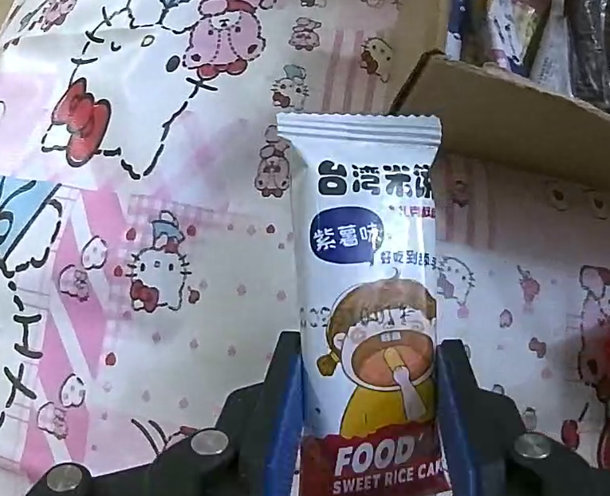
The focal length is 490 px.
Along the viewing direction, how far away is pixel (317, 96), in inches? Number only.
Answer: 8.1
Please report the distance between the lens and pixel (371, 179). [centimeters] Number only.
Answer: 11.7
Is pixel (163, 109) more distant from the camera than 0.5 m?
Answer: No.
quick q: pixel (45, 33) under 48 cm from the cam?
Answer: Yes.
